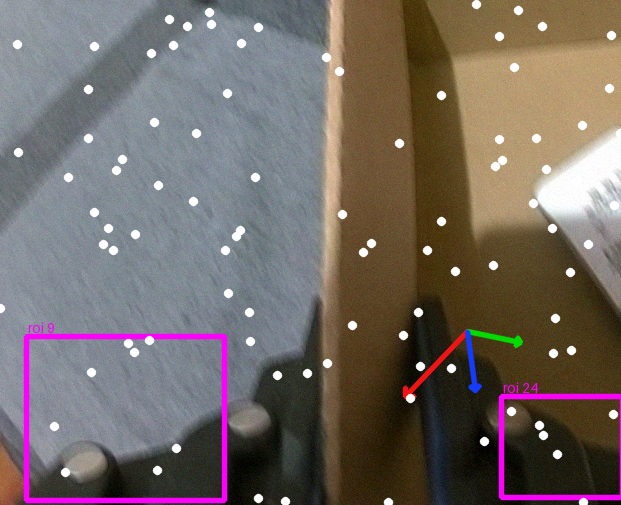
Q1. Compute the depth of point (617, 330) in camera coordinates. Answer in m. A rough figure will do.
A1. 0.16 meters

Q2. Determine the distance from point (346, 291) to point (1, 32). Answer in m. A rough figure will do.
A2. 0.45 meters

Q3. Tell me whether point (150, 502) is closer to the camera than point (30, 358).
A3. yes

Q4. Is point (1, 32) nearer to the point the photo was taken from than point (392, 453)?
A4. no

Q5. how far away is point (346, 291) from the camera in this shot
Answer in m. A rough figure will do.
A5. 0.09 meters

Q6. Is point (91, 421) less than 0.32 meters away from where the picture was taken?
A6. yes

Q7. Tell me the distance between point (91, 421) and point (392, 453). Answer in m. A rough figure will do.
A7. 0.17 meters

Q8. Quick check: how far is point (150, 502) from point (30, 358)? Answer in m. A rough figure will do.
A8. 0.21 meters

